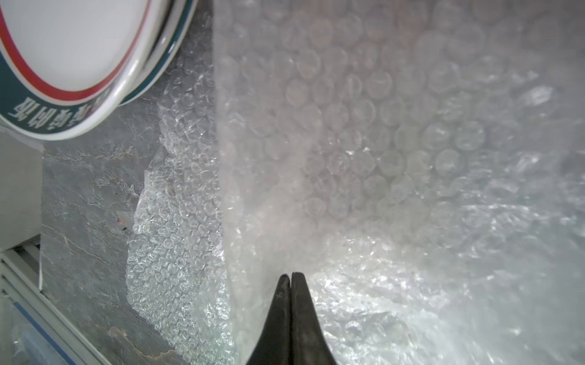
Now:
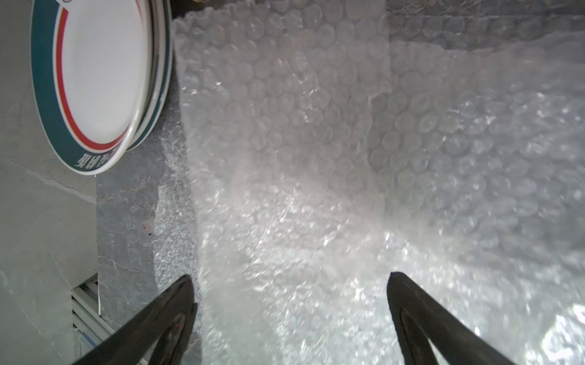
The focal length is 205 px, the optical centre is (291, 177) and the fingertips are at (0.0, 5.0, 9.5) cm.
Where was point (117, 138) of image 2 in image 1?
[89, 88]
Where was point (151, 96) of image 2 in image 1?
[158, 41]
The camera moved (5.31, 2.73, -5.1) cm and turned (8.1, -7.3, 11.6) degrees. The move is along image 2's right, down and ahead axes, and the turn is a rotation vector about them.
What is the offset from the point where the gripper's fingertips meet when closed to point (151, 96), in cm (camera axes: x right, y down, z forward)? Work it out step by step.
Same point in image 1: (158, 41)
Lens distortion: small
With the camera's turn undone = (158, 41) rotated by (-8.1, 7.3, -11.6) degrees = (182, 109)
Parallax in x = 182 - 151 = 31 px
Pixels from centre = 182 - 291 = -109 px
Depth = (focal length · move right - pixels from centre · move ahead) / parallax = (205 · 5.31 - (-109) · (-5.1)) / 31 = (1088.55 - 555.9) / 31 = 532.65 / 31 = 17.2 cm
Right of the camera ≈ -11.7 cm
Down from the camera ≈ -6.4 cm
From the fingertips = (right, down, depth) - fingertips = (-11.7, -6.4, 17.2) - (0.0, 5.0, 9.5) = (-11.7, -11.4, 7.7) cm
Between the fingers? no
